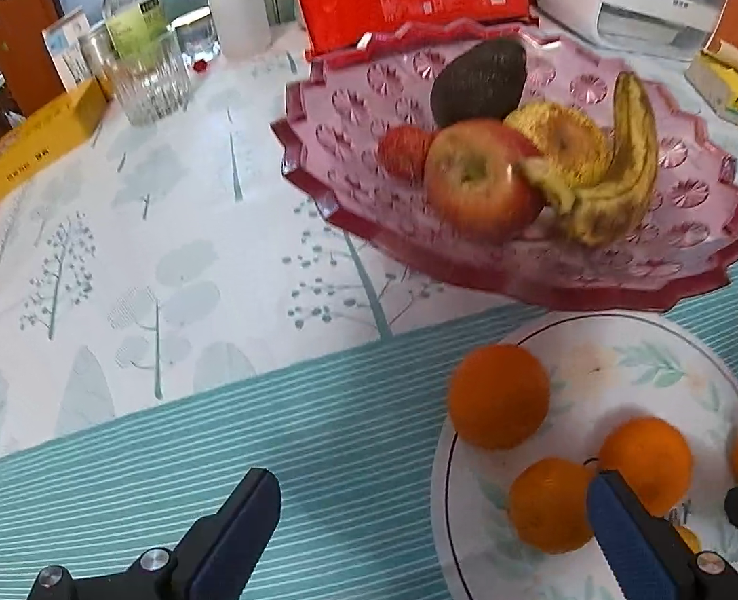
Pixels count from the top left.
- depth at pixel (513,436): 0.149 m
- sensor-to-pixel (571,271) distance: 0.188 m
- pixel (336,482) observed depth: 0.170 m
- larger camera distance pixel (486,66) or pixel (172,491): Pixel (486,66)
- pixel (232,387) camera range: 0.200 m
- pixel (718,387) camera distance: 0.172 m
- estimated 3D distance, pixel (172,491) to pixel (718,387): 0.301 m
